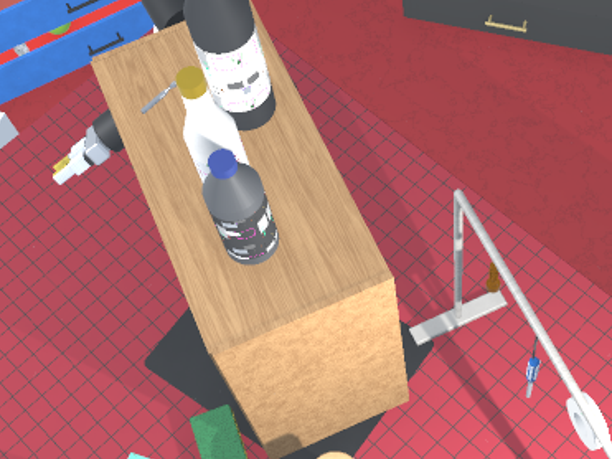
<question>Would the bottle near (240, 208) be more than 9 ft from the camera in this shot?</question>
<answer>No.</answer>
<question>Distance of the sponge near (220, 443) relative to the bottle near (240, 208)? Answer in a sentence.</question>
<answer>The vector from the bottle near (240, 208) to the sponge near (220, 443) has a length of 2 ft.</answer>
<question>What's the camera's distance to the sponge near (220, 443)? Answer in a sentence.</question>
<answer>The camera sees the sponge near (220, 443) at a depth of 5 ft.</answer>
